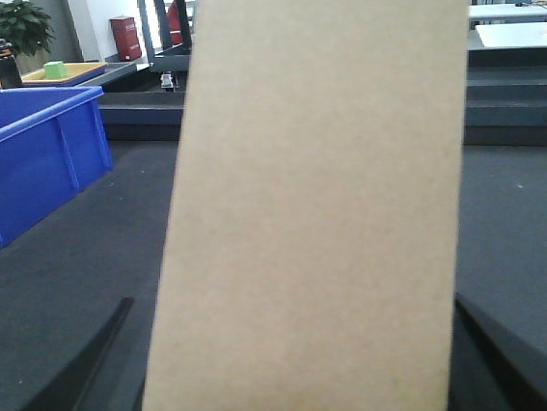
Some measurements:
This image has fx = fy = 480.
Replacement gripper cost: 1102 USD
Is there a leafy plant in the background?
Yes, at the upper left.

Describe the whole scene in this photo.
A plain tan surface, which looks like cardboard, fills the middle of the view close to the camera, with dark gripper parts on either side near the bottom. Behind it is a dark grey surface with a blue bin on the left. Further back are a green plant, a red cabinet-like object and some dark framework.

Is the surface at [171, 390] more than 0.04 m from where the picture was taken? Yes or no?
Yes

What is the distance between the camera and the surface at [26, 312], in m? Number only.
0.643

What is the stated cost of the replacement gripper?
1102 USD

how about the plain tan cardboard box at pixel [314, 222], is it farther than 0.05 m from the camera
Yes or no?
Yes

Please determine how far apart the surface at [141, 227] and the plain tan cardboard box at pixel [314, 222] are. Report lengths in m. Number only.
0.769

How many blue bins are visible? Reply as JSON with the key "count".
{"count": 1}

